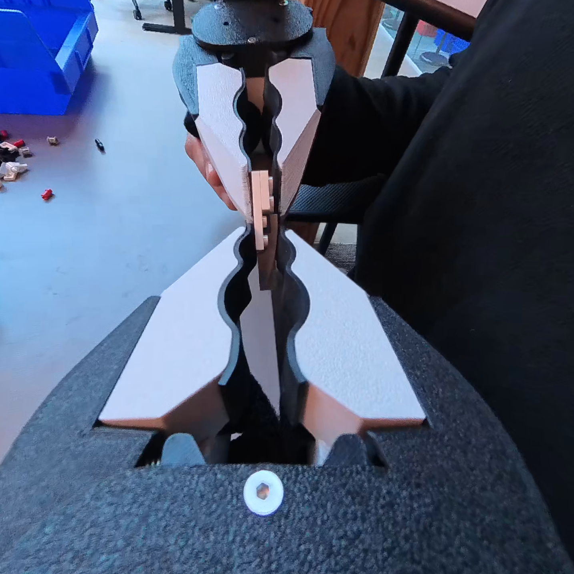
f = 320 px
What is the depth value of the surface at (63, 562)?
1.7 inches

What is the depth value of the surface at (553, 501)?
5.8 inches

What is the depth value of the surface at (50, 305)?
8.8 inches

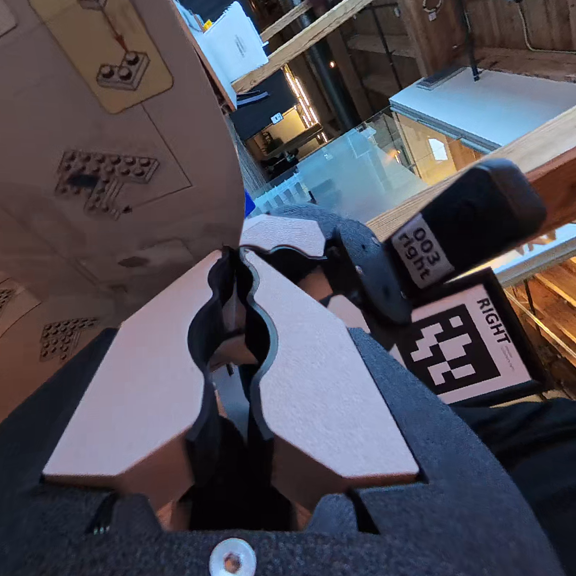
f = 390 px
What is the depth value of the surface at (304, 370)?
3.4 inches

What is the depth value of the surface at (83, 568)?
1.8 inches

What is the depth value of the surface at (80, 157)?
4.6 inches

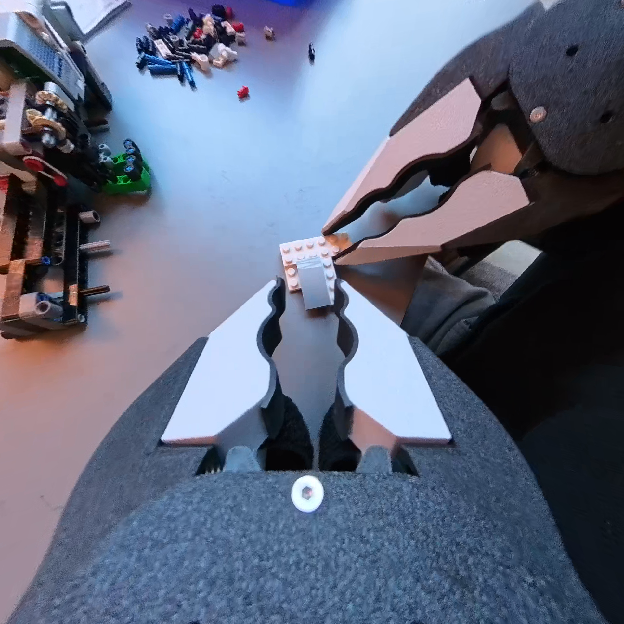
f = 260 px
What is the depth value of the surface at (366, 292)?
7.0 inches

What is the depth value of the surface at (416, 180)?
7.0 inches

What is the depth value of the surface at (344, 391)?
2.9 inches

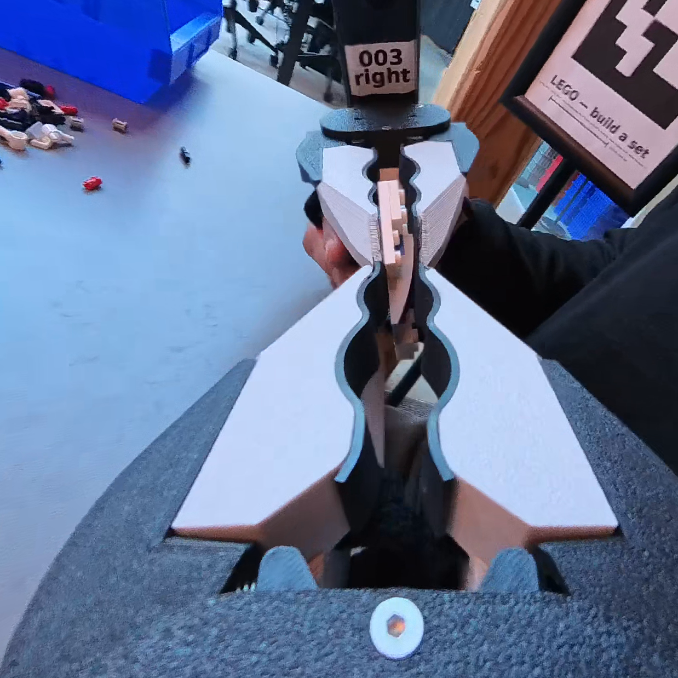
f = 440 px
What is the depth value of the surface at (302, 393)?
3.5 inches

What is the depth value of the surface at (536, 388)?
3.3 inches

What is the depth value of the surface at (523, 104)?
21.7 inches

